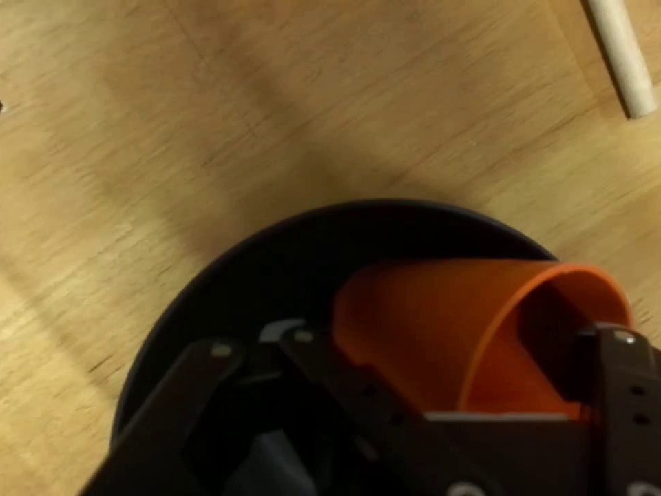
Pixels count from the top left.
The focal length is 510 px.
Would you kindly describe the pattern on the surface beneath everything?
It has a light brown wood grain with fine, dark streaks.

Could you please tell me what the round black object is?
It looks like a black bowl or plate.

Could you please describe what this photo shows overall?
A wrist or hand-held camera looks down at a wooden surface, with dark gripper parts along the bottom of the view. An orange cup lies on its side in a round black dish, with one of the gripper's fingers reaching into its opening. Part of a pale rod is visible at the upper right.

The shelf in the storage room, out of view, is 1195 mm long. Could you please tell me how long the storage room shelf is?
1195 mm

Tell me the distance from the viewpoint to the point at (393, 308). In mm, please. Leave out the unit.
168

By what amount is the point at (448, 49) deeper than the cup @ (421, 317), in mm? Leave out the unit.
61

